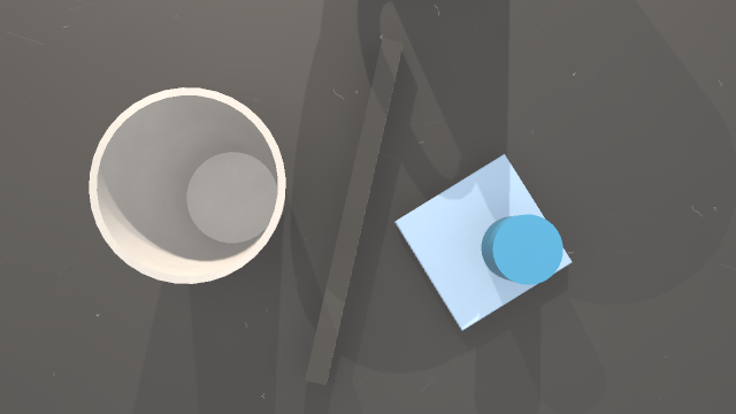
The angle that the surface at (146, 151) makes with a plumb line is 7 deg.
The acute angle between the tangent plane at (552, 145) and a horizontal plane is 0 deg.
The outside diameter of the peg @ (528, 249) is 3.2 centimeters.
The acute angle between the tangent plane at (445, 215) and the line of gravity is 90 deg.
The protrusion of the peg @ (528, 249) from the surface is 3.3 centimeters.
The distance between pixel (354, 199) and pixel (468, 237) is 6.1 centimeters.
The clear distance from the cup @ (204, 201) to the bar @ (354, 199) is 2.9 centimeters.
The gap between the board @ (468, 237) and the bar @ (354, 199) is 1.6 centimeters.
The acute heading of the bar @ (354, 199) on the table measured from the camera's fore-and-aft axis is 10 deg.
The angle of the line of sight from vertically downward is 2 deg.
